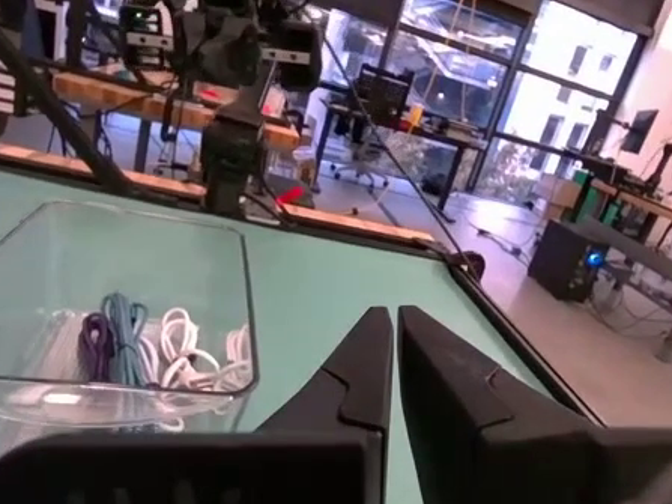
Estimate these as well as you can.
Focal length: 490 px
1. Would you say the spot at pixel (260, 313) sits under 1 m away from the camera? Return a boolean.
true
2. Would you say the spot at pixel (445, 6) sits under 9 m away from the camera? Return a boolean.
true
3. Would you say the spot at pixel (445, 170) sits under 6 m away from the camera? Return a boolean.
true
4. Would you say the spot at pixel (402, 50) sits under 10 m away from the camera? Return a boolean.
true
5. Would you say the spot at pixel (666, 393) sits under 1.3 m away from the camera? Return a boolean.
false
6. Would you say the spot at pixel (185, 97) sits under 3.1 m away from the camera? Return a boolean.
true
